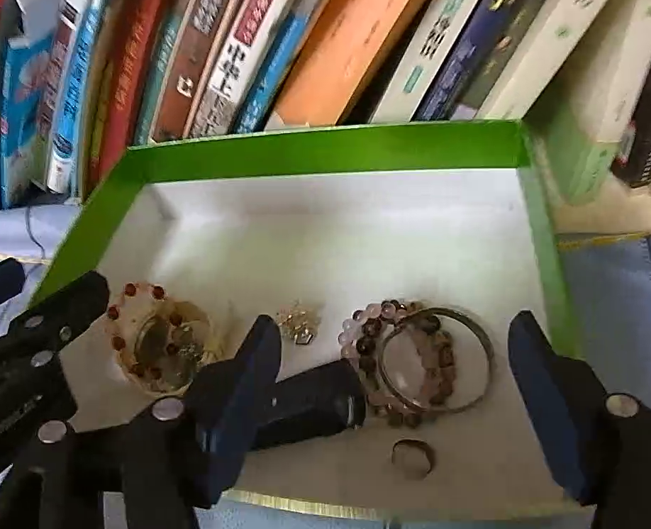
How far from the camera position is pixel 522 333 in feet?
0.328

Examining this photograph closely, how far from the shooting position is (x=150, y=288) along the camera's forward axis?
0.796 feet

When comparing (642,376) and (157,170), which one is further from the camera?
(157,170)

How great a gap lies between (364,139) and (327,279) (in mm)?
89

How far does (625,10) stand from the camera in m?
0.159

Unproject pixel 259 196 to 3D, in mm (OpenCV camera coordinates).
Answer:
(-46, -46, 301)

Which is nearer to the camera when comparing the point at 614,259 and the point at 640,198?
the point at 614,259

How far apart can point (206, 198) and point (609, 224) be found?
0.288 m

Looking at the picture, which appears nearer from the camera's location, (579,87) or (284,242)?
(579,87)

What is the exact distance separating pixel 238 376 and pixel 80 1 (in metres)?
0.272

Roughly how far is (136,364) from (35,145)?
0.854 ft

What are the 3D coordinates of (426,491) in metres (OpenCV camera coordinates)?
(0.042, 0.106, 0.179)

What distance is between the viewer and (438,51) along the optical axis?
215 millimetres

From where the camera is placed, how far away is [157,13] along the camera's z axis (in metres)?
0.214

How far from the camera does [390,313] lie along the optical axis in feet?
0.778

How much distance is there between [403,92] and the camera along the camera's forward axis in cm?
24.0

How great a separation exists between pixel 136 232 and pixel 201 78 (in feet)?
0.420

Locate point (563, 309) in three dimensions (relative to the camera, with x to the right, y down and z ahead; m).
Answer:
(0.091, 0.020, 0.151)

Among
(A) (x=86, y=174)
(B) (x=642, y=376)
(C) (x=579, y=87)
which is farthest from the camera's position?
(A) (x=86, y=174)

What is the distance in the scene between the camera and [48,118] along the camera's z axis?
307 mm

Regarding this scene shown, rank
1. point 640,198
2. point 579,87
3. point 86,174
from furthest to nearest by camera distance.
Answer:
point 86,174
point 640,198
point 579,87

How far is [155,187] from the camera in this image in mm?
319

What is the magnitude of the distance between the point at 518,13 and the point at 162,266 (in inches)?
11.42
